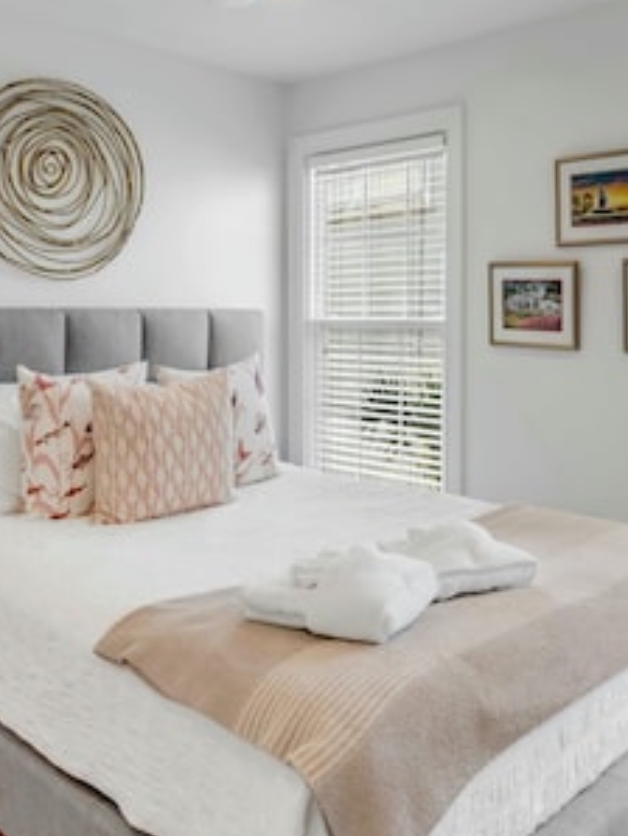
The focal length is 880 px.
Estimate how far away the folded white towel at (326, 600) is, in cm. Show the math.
Edges: (243, 588), (424, 612)
True size: about 36.4 cm
Apparent size = sqrt((424 - 243)^2 + (612 - 588)^2) = 183 px
Distance = focal length * true size / apparent size = 880 * 36.4 / 183 = 175.0 cm
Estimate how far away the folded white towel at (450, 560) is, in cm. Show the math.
Edges: (383, 546), (537, 570)
True size: about 36.1 cm
Apparent size = sqrt((537 - 383)^2 + (570 - 546)^2) = 156 px
Distance = focal length * true size / apparent size = 880 * 36.1 / 156 = 203.6 cm
